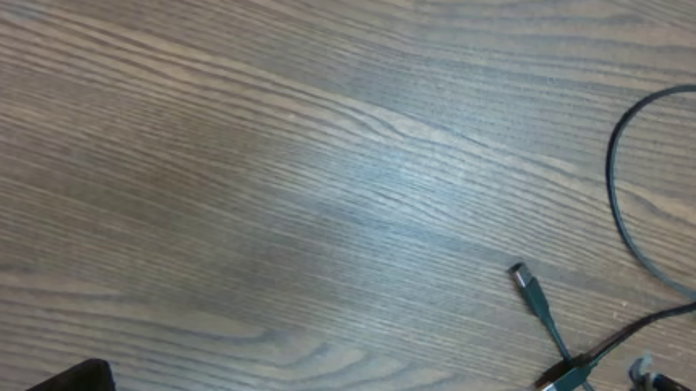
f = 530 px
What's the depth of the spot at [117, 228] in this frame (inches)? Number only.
13.6

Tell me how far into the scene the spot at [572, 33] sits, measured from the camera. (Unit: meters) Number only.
0.366

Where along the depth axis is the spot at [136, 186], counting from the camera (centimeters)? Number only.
34.5

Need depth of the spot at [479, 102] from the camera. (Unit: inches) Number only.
14.2

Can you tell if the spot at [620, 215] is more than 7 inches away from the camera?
yes

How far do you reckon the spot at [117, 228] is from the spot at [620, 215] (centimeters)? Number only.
34.6

